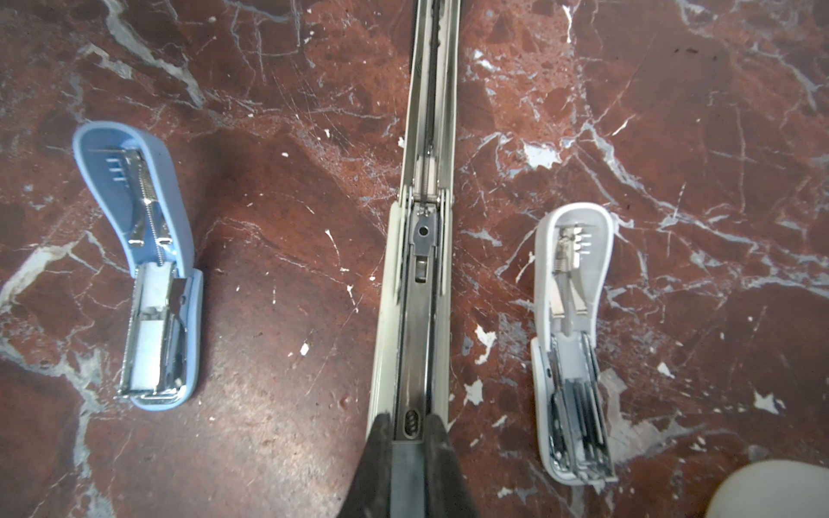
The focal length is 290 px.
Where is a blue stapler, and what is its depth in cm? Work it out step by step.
Pixel: (125, 162)
Opposite edges: (122, 124), (173, 407)
Apparent size = √((173 - 122)² + (407 - 124)²) = 288 px
Real size ≈ 10.9 cm
Depth = focal length · real size / apparent size = 290 · 10.9 / 288 = 11.0 cm
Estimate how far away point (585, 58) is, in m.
0.179
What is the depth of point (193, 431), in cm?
13.2
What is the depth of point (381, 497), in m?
0.062
